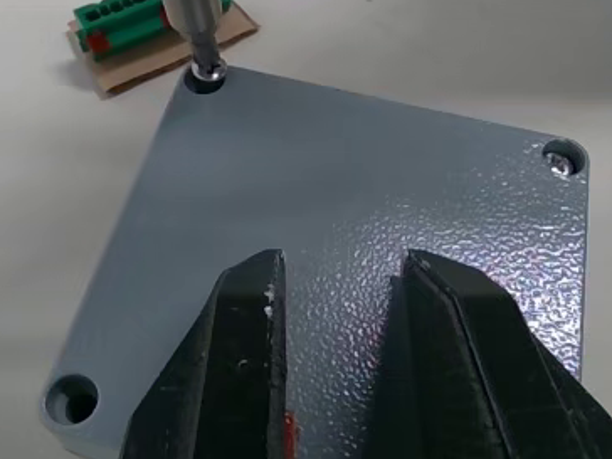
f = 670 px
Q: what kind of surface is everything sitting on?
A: It's a plain, pale off-white surface.
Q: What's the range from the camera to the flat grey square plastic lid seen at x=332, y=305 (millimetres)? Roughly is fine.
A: 103 millimeters.
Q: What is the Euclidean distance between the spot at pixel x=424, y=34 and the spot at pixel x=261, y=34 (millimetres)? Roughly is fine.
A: 56 millimeters.
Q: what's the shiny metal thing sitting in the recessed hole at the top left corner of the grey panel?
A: It looks like a screw with a driver tip on it.
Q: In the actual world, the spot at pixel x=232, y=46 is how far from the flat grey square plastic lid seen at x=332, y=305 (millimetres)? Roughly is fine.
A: 140 millimeters.
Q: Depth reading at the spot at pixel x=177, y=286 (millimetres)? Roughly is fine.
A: 104 millimeters.
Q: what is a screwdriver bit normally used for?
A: It's used to turn screws to tighten or loosen them.
